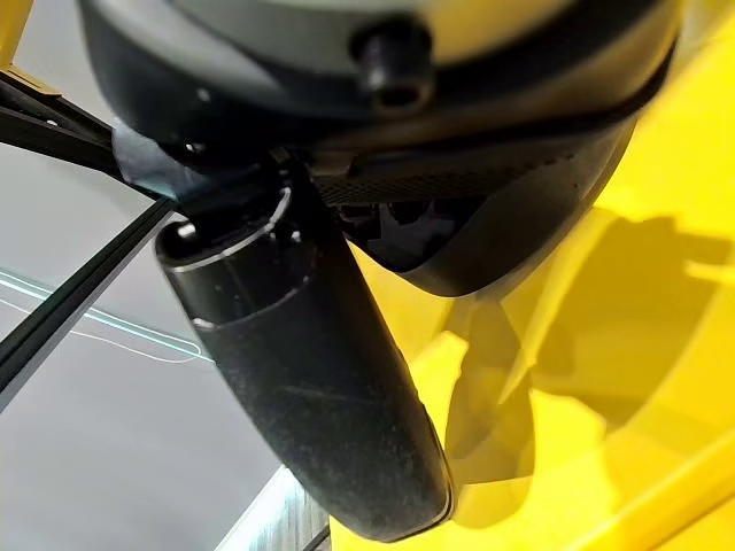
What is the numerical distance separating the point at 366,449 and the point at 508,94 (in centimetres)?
6.5

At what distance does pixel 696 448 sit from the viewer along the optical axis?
0.295 ft

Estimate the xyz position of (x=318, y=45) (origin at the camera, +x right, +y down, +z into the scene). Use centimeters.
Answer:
(-0.6, -3.0, 4.3)

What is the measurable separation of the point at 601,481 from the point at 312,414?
9.8 centimetres

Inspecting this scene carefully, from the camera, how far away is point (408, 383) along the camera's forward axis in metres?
0.072

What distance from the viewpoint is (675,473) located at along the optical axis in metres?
0.091

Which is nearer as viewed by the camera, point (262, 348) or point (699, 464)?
point (262, 348)

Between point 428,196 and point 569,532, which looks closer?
point 428,196

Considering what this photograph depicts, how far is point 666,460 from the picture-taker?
9.4cm

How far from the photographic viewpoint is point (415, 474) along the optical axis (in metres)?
0.074

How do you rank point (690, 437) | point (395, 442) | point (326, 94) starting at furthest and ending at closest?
point (690, 437) > point (395, 442) > point (326, 94)

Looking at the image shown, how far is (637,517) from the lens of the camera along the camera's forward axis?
0.307ft

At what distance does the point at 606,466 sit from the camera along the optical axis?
0.342 ft

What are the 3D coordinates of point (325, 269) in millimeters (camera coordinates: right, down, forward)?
(-6, -3, 55)

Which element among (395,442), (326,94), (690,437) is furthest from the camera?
(690,437)

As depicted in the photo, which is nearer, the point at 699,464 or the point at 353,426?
the point at 353,426

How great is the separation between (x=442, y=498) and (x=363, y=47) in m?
0.092

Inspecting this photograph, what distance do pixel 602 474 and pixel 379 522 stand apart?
7.5 centimetres

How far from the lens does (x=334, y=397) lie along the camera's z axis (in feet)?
0.201

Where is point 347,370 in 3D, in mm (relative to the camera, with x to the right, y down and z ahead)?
(-3, 14, 60)

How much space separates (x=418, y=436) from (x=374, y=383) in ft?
0.064

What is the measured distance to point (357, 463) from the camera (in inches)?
2.67
